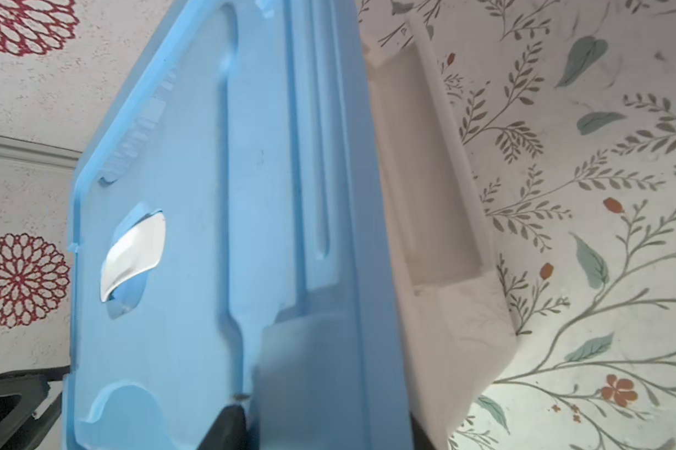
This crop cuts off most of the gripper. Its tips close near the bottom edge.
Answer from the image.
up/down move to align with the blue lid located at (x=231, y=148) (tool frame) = Up: 5.2 centimetres
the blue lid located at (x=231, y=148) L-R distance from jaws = Left: 2.7 centimetres
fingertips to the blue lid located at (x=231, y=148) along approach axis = 5.8 centimetres
